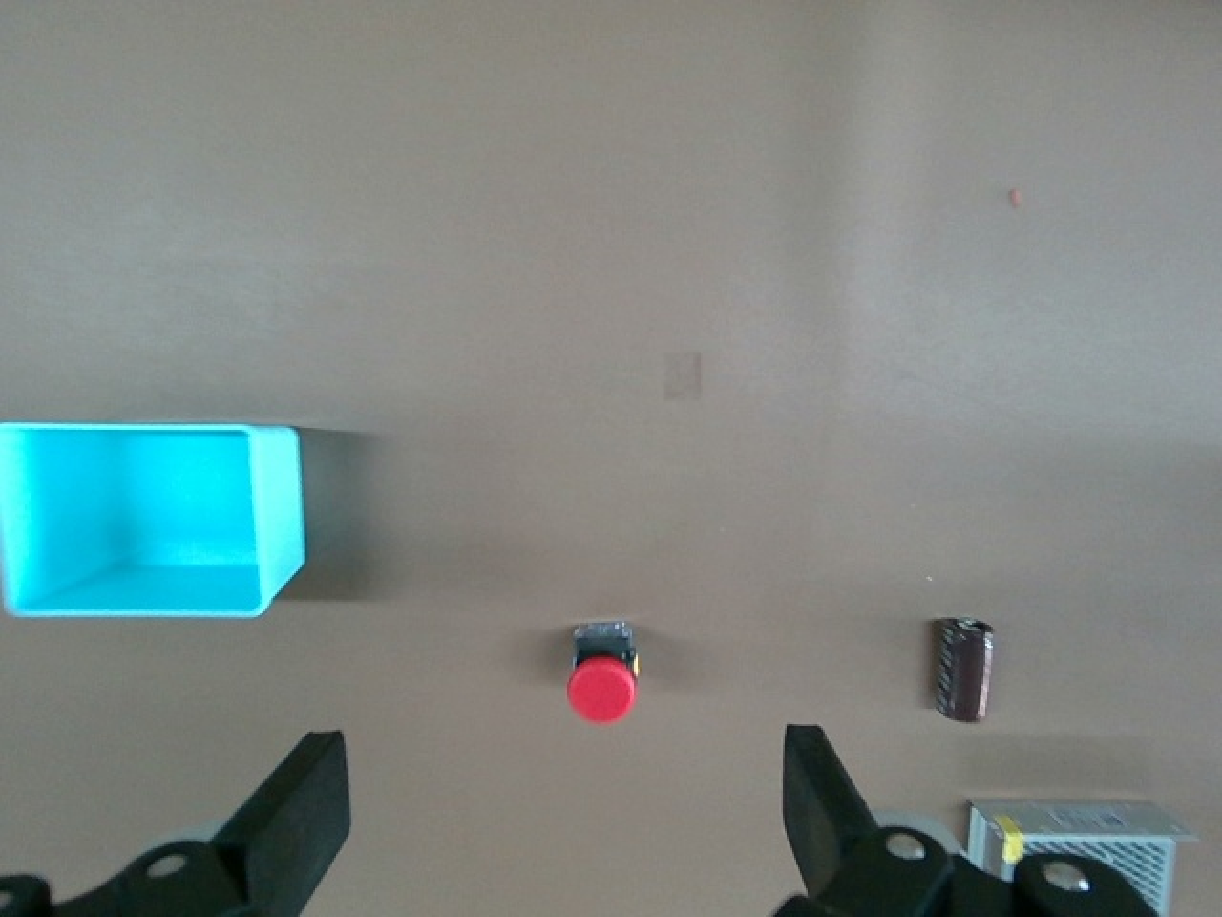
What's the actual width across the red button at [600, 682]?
3.8 cm
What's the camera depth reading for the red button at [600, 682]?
41.7 cm
